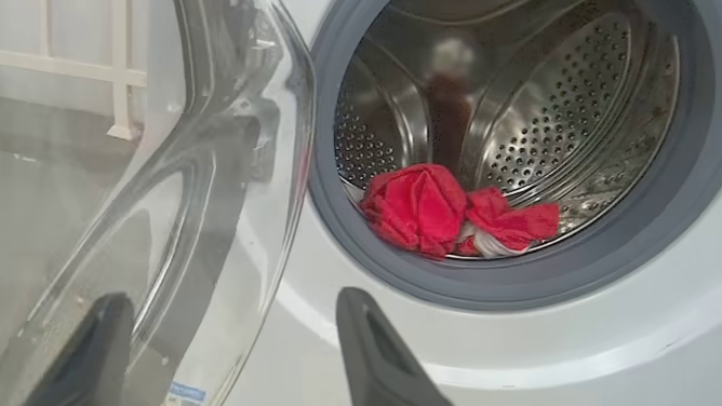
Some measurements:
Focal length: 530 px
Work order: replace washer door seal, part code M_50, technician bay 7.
[request] From the camera's point of view, how much farther is the shiny perforated steel drum near (564, 73) than the spot at pixel (705, 56)?
[reply] 10.3 in
[request] The spot at pixel (616, 212) to the shiny perforated steel drum near (564, 73), how far?
[reply] 9.4 in
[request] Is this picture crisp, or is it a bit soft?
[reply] It's a bit soft, with fine details looking smeared.
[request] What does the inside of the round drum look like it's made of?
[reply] It looks like it's made of shiny metal, probably stainless steel.
[request] Tell me the distance between the camera and the spot at pixel (590, 253).
[reply] 19.5 in
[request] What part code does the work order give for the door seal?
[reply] Part code M_50
[request] Estimate depth: the spot at pixel (362, 10).
[reply] 15.5 in
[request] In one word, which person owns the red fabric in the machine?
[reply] Unknown
